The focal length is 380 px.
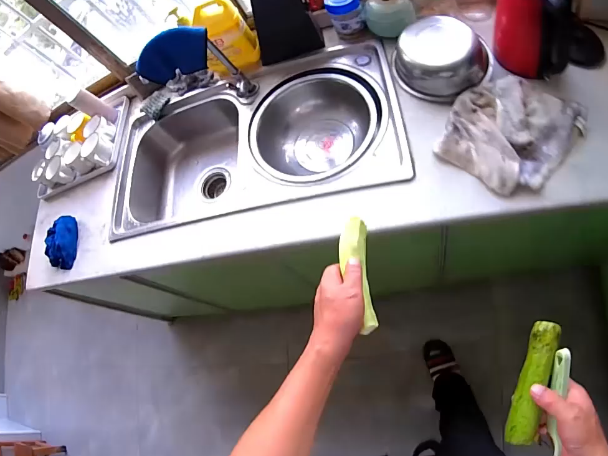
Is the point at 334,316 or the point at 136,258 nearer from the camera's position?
the point at 334,316

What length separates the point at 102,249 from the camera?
2.960 ft

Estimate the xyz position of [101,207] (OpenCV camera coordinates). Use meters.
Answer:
(-0.561, -0.069, 0.964)

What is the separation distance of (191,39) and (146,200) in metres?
0.497

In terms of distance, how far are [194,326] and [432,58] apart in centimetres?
144.0

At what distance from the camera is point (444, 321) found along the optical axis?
1228 mm

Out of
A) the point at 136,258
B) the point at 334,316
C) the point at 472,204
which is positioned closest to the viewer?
the point at 334,316

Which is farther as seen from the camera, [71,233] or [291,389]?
[71,233]

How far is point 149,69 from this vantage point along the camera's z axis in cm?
74.2

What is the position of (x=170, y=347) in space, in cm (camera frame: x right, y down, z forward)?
(-62.1, 54.6, 163.8)

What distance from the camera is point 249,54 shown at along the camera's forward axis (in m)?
0.898

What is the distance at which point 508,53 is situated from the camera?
26.30 inches

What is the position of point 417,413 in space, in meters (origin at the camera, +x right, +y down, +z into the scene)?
(0.407, 0.638, 1.189)

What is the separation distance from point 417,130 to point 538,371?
0.499 m

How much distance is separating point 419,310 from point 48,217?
1.270m

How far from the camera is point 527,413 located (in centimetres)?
36.9

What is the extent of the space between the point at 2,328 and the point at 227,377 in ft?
6.731

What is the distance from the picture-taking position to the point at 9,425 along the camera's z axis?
1795mm

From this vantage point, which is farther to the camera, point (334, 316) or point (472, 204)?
point (472, 204)

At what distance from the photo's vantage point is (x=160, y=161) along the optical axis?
1078 millimetres

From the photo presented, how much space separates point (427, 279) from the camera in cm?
114.0

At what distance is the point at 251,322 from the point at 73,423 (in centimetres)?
131.4

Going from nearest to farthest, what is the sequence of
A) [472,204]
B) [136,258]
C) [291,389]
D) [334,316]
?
1. [291,389]
2. [334,316]
3. [472,204]
4. [136,258]
